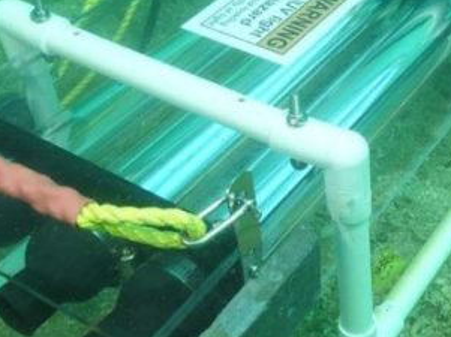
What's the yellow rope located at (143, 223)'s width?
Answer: The yellow rope located at (143, 223) measures 1.3 inches across.
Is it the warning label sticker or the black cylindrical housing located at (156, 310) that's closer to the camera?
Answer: In the comparison between the warning label sticker and the black cylindrical housing located at (156, 310), the closer to the camera is the black cylindrical housing.
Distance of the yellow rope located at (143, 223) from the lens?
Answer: The z-distance from the camera to the yellow rope located at (143, 223) is 32.9 inches.
